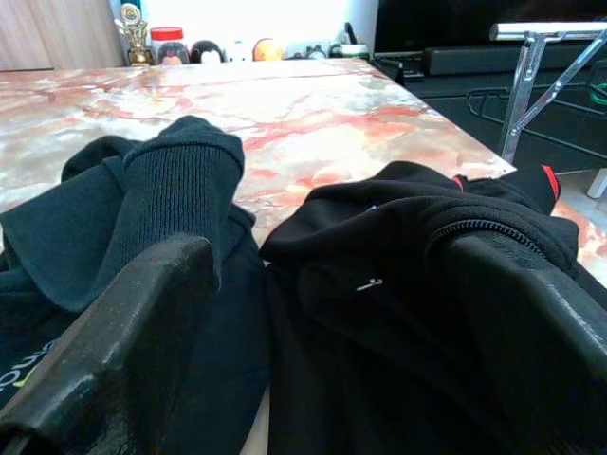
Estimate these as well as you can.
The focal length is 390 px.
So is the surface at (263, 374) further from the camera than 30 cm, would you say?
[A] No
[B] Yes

A

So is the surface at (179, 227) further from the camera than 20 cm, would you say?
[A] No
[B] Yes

A

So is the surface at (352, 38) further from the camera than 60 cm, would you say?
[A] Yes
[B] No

A

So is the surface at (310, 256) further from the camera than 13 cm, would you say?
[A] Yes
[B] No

A

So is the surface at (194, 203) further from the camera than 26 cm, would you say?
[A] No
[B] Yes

A

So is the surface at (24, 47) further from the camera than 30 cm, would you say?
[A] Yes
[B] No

A

